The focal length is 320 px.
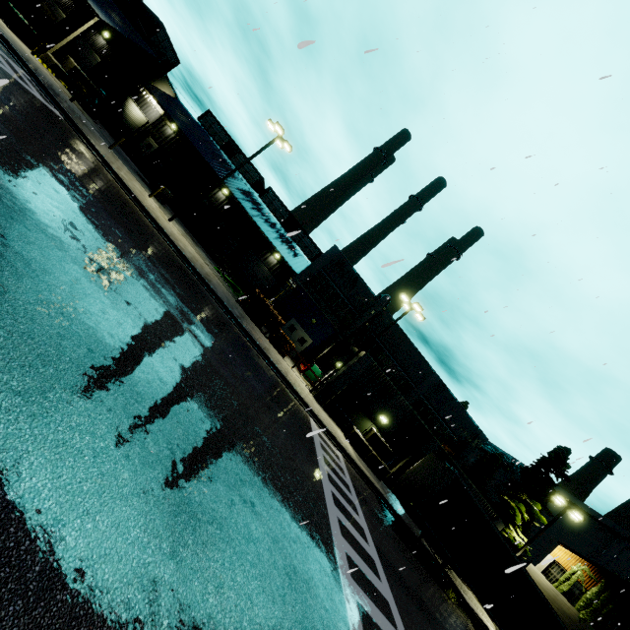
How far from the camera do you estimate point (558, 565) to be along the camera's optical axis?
23.0 m

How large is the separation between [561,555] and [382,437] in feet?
52.3

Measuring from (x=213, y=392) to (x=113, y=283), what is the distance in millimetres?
3511

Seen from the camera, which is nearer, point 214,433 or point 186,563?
point 186,563

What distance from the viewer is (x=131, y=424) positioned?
4578 mm

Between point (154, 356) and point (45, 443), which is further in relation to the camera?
point (154, 356)

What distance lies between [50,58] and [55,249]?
95.4 feet

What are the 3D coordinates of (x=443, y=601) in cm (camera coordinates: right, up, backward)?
(571, -1275, -1399)

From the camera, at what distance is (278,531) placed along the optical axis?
19.8ft

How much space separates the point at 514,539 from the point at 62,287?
3498 centimetres

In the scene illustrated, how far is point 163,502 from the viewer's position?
4082mm

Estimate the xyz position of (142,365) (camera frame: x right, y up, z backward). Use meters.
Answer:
(-3.28, -0.96, -5.98)

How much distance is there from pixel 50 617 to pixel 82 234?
26.1ft

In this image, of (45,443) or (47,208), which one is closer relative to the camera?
(45,443)

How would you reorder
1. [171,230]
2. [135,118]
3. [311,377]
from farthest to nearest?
[135,118], [311,377], [171,230]

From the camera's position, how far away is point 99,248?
824 cm

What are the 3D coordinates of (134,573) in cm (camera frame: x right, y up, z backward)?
(-179, -256, -312)

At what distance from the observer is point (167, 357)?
718 centimetres

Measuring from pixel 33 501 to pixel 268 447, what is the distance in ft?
20.8

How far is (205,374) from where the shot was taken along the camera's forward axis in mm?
8438

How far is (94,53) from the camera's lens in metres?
30.0

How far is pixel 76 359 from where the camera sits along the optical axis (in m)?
4.54

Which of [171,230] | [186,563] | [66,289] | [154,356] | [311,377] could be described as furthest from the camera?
[311,377]
